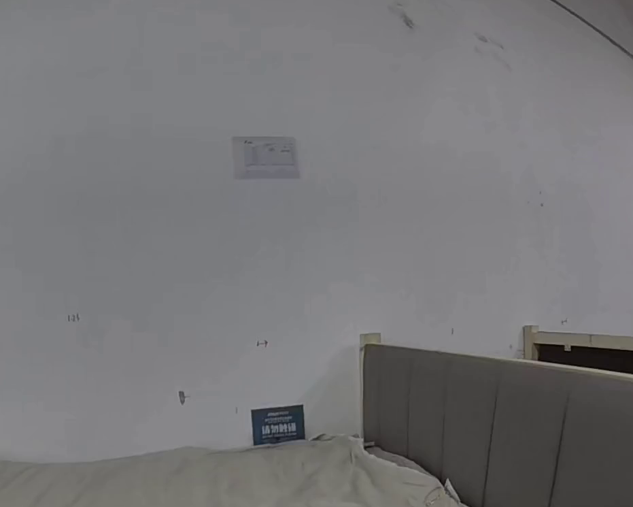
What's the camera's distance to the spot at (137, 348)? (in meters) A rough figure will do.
About 1.08m.

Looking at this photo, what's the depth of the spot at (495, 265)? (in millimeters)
About 1539mm.

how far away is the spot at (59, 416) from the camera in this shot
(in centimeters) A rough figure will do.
About 96cm.

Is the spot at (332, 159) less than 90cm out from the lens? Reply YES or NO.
NO.

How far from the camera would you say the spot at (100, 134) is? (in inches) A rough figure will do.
About 46in.

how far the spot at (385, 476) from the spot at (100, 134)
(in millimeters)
About 1342mm.

